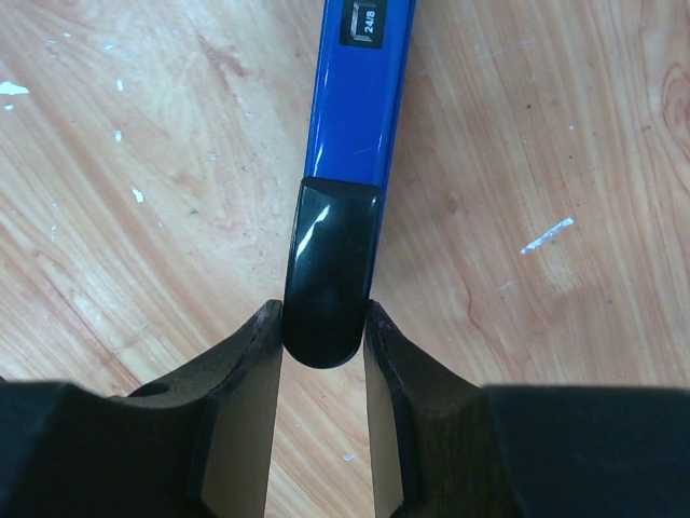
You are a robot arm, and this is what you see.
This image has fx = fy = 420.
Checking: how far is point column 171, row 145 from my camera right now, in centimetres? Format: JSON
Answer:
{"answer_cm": 18.0}
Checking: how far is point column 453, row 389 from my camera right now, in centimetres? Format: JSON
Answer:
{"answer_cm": 7.5}
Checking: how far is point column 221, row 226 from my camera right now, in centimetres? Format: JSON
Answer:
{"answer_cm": 19.5}
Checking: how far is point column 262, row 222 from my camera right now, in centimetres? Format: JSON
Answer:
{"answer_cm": 19.3}
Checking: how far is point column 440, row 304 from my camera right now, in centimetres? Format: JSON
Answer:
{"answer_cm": 20.9}
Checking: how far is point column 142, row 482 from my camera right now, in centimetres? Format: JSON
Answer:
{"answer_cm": 4.8}
